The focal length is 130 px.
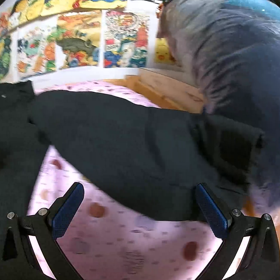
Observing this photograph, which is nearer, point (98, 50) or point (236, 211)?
point (236, 211)

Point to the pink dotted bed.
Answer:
(116,232)

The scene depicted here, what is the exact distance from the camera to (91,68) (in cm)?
59.9

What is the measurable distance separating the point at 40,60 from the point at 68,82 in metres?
0.235

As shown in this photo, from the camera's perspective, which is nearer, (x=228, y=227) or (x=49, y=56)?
(x=228, y=227)

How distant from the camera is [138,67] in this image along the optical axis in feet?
2.206

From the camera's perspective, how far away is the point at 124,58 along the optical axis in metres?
0.621

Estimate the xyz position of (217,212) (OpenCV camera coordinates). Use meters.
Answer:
(0.050, 0.046, 0.066)

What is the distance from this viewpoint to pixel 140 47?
606 mm

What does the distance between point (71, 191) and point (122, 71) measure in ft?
2.335

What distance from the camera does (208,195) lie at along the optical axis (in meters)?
0.084

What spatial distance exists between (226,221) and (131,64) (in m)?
0.763

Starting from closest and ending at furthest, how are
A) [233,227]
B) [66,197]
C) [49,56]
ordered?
[233,227]
[66,197]
[49,56]

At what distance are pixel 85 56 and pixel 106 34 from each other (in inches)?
6.45

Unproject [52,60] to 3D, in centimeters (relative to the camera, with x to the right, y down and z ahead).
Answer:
(-45.6, -42.6, 48.9)

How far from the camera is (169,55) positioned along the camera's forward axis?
672 mm

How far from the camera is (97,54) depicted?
1.851 feet

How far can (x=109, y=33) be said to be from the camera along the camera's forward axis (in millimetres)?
513
